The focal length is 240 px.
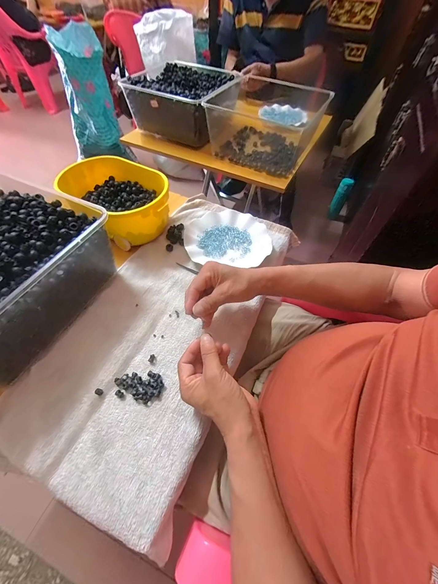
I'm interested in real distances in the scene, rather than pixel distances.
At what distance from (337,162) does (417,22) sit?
0.604m

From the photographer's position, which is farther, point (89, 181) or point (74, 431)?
point (89, 181)

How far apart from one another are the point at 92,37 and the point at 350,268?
5.524ft

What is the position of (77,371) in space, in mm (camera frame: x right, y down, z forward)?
(-224, 125, 383)

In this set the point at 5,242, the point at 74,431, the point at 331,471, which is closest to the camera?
the point at 331,471

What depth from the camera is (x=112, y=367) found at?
1.264 ft

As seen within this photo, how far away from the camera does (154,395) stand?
1.184 ft

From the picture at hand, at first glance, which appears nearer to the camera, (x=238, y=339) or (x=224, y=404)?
(x=224, y=404)

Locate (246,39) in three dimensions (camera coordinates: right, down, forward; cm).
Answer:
(13.7, -127.6, 122.4)

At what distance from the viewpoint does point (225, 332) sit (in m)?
0.433

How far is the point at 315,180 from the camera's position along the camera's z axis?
5.592ft

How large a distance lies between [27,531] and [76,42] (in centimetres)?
199.7

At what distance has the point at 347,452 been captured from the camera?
0.756 ft

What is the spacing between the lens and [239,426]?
0.918 feet

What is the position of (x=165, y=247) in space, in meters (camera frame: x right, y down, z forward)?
(-0.118, -0.097, 0.534)

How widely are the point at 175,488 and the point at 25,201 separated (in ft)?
1.645

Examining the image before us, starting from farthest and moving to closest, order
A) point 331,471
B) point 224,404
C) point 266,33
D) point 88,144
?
point 88,144
point 266,33
point 224,404
point 331,471

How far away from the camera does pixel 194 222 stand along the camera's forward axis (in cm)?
55.2

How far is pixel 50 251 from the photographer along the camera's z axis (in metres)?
0.368

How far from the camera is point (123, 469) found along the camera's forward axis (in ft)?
1.029

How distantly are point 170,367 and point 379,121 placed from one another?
62.67 inches

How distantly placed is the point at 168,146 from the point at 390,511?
0.946 m

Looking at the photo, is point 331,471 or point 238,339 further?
point 238,339
